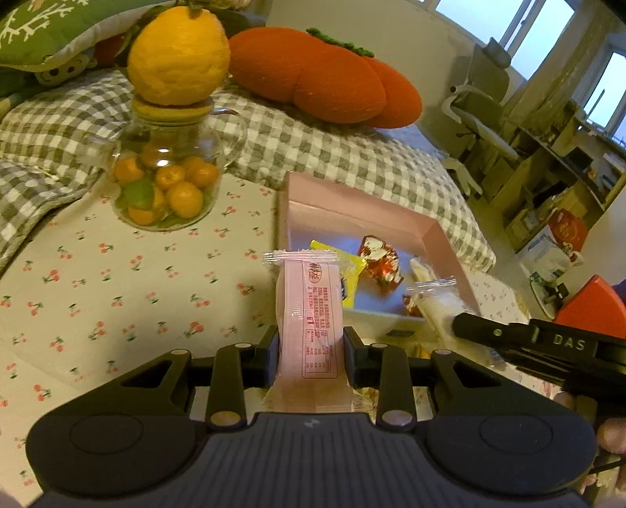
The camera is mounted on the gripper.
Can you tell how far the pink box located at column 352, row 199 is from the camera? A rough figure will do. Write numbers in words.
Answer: thirty-nine centimetres
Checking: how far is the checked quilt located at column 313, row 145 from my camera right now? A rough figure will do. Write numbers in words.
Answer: thirty-eight centimetres
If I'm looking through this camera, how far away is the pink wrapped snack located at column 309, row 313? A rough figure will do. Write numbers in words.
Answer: fourteen centimetres
